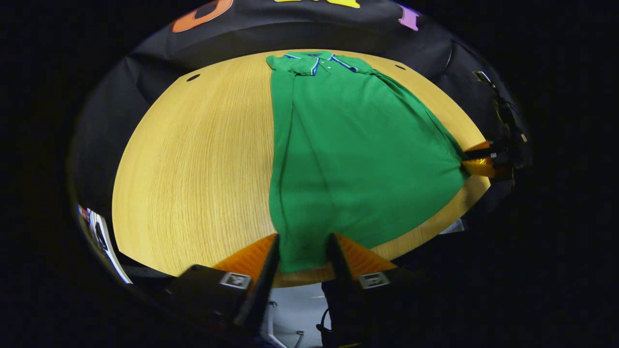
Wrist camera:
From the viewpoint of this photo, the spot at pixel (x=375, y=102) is 22.9 centimeters away.
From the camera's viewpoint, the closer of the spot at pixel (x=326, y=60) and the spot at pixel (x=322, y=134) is the spot at pixel (x=322, y=134).
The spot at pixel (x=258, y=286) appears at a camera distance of 6.1 centimeters.
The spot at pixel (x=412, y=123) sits 21.0 centimeters from the camera.
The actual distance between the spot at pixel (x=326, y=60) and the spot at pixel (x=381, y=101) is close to 27.0 centimeters.
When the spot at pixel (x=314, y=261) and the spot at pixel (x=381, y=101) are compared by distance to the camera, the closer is the spot at pixel (x=314, y=261).
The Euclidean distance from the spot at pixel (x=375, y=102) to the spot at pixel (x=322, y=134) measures 14.0 centimeters.
